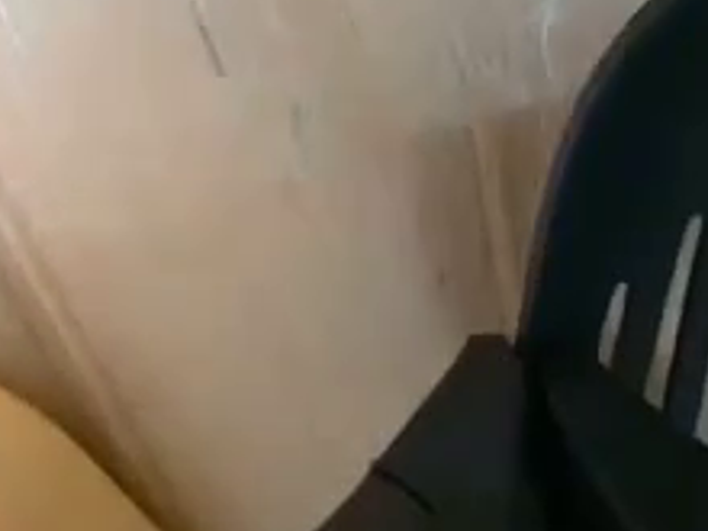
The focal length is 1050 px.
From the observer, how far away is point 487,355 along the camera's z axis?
10.2cm

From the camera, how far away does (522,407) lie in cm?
8.9

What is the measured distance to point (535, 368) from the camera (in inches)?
3.87

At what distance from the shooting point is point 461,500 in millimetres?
71

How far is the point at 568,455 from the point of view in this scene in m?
0.081

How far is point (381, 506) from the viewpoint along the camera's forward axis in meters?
0.071
